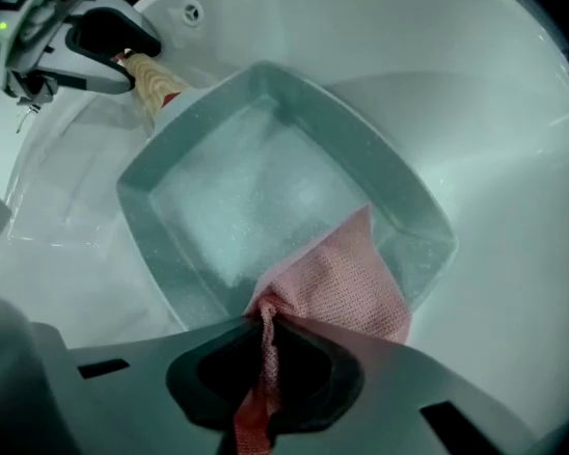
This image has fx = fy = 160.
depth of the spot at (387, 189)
Roughly 0.097 m from the viewpoint.
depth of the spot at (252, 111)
Roughly 0.123 m from the viewpoint.
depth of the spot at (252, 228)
Roughly 0.110 m from the viewpoint.
